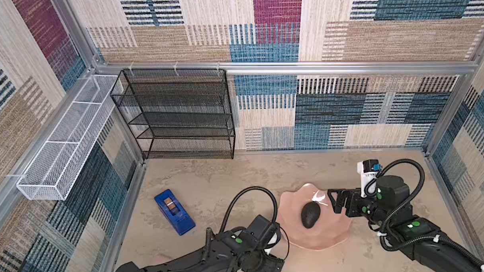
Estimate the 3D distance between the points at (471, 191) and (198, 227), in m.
0.934
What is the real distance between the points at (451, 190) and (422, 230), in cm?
65.9
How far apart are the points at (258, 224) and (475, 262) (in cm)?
42.2
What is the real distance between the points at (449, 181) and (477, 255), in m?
0.291
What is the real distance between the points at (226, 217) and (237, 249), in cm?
15.0
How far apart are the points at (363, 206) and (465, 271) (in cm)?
27.0
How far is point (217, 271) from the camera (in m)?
0.580
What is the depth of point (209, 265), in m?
0.553
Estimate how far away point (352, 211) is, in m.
0.754
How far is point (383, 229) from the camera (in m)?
0.638
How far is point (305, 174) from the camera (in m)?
1.174
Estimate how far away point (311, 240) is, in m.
0.968
